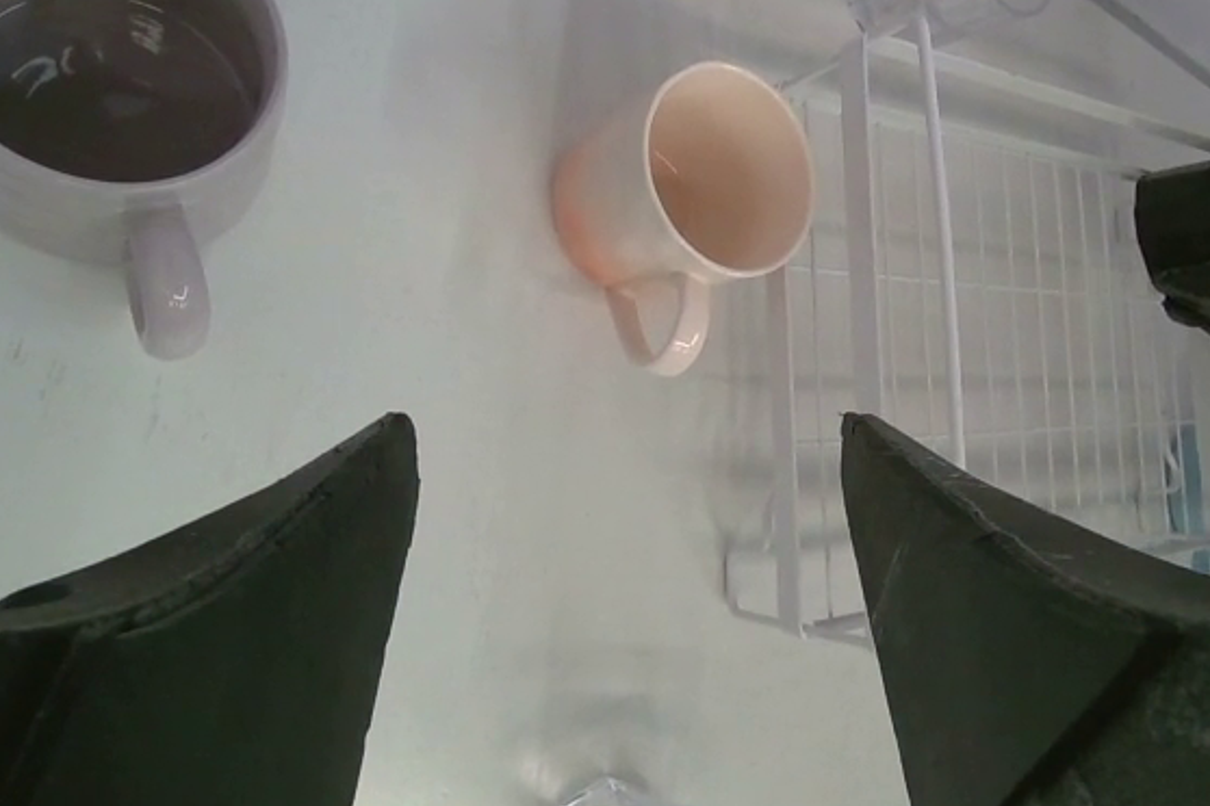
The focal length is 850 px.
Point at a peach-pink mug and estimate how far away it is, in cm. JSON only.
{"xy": [688, 196], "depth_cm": 42.3}
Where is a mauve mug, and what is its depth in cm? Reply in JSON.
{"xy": [116, 40], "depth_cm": 29.2}
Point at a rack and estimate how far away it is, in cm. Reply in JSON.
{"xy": [1083, 397], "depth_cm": 59.7}
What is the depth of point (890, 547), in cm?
12.1
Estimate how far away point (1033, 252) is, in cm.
58.5
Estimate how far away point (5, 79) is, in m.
0.276
